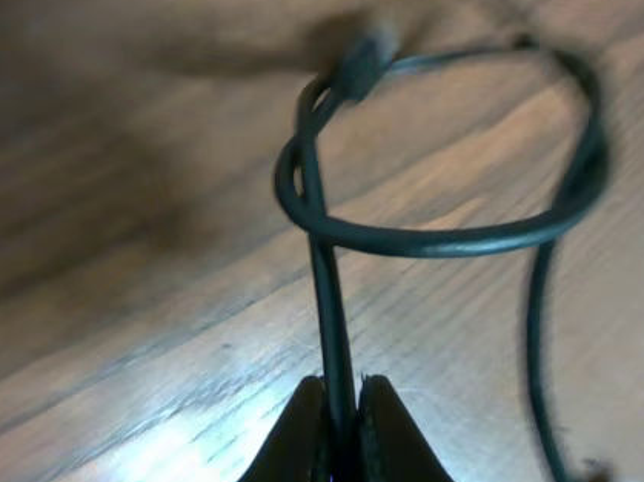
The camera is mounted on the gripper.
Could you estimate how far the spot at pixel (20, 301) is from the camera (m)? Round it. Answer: The depth is 0.13 m.
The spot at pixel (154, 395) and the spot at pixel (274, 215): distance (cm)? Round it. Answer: Close to 6 cm.
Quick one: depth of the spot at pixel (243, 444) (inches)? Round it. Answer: I'd say 6 in.
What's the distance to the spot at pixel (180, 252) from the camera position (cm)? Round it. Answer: Close to 14 cm.
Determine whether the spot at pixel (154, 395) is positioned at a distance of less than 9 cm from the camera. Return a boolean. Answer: False
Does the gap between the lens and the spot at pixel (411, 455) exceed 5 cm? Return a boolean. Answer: True
